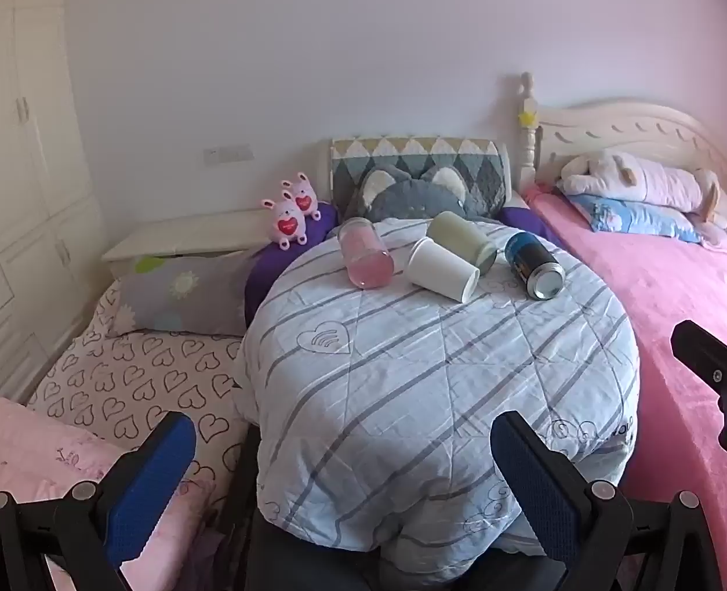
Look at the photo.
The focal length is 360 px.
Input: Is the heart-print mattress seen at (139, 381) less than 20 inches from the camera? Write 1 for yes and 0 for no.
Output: 0
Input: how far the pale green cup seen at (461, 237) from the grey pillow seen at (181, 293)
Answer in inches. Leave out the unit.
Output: 39.4
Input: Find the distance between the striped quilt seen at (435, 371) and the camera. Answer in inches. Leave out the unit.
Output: 15.0
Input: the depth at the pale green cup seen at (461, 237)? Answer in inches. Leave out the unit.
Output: 21.2
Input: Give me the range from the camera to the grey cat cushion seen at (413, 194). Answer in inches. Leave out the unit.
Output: 45.9
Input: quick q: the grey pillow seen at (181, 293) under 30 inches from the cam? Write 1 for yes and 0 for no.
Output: 0
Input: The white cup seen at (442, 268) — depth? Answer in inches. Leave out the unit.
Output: 18.9
